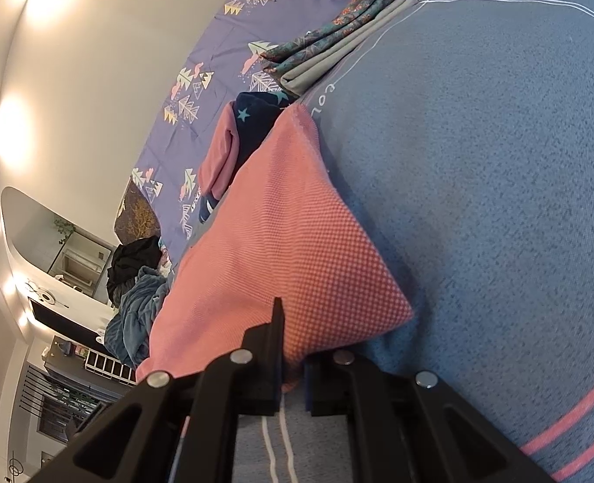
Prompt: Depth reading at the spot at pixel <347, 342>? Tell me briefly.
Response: The spot at pixel <347, 342> sits 3.2 inches from the camera.

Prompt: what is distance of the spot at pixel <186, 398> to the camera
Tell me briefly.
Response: The camera is separated from the spot at pixel <186, 398> by 2.5 inches.

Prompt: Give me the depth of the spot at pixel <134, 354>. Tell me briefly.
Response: From the viewpoint of this photo, the spot at pixel <134, 354> is 32.8 inches away.

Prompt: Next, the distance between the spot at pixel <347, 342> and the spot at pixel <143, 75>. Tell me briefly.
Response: The spot at pixel <347, 342> and the spot at pixel <143, 75> are 60.0 inches apart.

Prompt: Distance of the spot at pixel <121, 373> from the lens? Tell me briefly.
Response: The camera is separated from the spot at pixel <121, 373> by 123.7 inches.

